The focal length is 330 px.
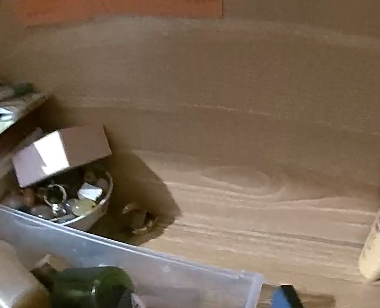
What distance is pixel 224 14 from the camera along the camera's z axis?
24.8cm

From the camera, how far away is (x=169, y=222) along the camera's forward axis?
0.346m

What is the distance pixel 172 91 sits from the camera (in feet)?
0.957

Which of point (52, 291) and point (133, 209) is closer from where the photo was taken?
point (52, 291)

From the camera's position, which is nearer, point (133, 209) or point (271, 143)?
point (271, 143)

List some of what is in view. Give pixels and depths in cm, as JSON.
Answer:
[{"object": "dark green jar", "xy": [89, 291], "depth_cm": 20.0}]

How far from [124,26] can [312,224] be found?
263mm

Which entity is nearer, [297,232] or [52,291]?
[52,291]

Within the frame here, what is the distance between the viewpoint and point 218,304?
0.672 ft

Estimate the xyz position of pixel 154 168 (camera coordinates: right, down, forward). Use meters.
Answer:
(-0.037, 0.015, 0.334)

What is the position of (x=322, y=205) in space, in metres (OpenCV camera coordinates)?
(0.131, 0.048, 0.301)

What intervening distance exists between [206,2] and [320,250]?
0.258 meters

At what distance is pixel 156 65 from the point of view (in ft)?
0.931

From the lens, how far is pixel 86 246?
226 millimetres

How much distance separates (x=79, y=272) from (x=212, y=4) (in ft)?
0.756

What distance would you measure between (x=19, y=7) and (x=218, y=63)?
0.216m

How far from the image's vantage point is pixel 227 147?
30.2cm

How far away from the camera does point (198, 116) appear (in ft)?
0.971
